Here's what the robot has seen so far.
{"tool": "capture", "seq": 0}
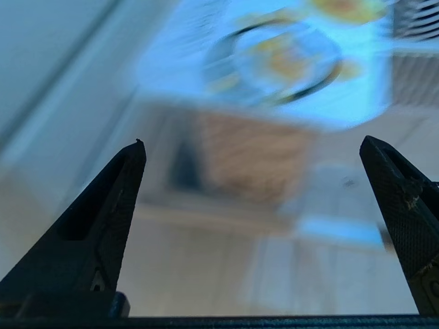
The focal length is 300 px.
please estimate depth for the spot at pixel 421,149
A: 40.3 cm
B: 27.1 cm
B
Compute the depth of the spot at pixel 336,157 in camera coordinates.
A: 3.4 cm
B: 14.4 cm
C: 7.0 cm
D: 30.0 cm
D
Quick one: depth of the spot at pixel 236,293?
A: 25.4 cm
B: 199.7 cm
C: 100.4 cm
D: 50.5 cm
A
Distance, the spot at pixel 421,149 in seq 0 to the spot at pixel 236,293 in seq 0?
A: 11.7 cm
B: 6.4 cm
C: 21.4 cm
C
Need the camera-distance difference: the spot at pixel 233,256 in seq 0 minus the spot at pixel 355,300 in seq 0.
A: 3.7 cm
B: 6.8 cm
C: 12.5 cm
A
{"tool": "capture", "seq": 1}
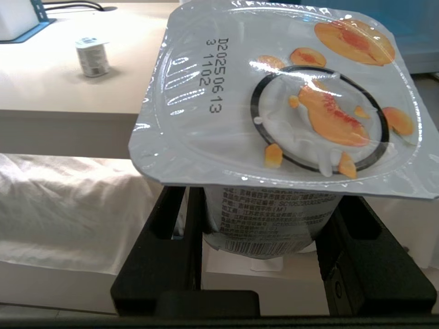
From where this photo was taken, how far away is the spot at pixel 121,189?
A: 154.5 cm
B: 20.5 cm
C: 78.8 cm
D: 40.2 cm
C
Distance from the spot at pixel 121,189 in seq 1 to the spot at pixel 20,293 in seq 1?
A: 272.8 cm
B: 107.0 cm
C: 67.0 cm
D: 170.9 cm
C
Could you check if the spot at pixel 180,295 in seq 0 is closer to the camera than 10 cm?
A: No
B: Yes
A
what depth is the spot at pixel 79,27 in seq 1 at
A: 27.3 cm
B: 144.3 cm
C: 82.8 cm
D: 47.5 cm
C
